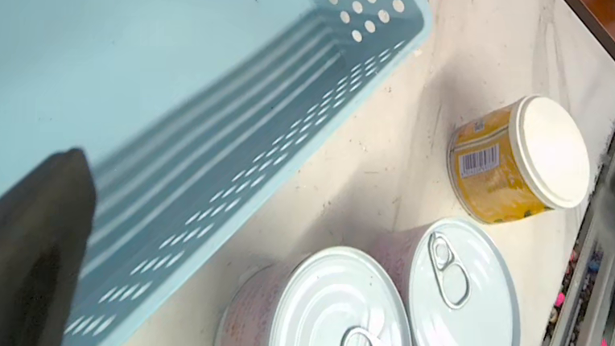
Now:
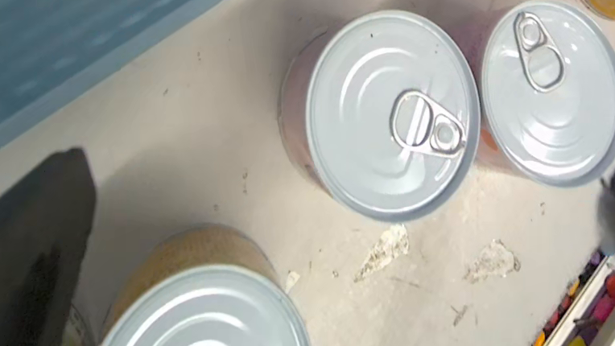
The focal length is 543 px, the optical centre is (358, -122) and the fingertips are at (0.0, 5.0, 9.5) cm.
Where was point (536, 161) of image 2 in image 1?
out of view
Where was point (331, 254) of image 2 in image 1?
out of view
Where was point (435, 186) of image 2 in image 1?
out of view
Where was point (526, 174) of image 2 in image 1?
out of view
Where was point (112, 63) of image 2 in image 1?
out of view
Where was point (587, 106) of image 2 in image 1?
[489, 318]
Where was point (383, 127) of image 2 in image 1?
out of view
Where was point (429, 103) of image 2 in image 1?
[369, 338]
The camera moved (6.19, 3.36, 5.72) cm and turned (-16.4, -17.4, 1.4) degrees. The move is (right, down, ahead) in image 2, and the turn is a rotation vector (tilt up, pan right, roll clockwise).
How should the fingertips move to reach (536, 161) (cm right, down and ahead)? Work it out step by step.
Same point in image 1: out of view, so can't triangulate
Estimated depth: about 23.2 cm
Right of the camera: about 7.6 cm
Down from the camera: about 11.3 cm
From the fingertips = (right, down, depth) - fingertips = (7.6, 11.3, 23.2) - (0.0, 5.0, 9.5) = (7.6, 6.3, 13.7) cm
Is that point where the fingertips would close? no
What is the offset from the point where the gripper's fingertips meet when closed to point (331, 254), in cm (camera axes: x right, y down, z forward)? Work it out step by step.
Same point in image 1: out of view, so can't triangulate
Estimated depth: about 25.2 cm
Right of the camera: about -1.3 cm
Down from the camera: about 16.4 cm
From the fingertips = (right, down, depth) - fingertips = (-1.3, 16.4, 25.2) - (0.0, 5.0, 9.5) = (-1.3, 11.4, 15.7) cm
Is that point where the fingertips would close? no
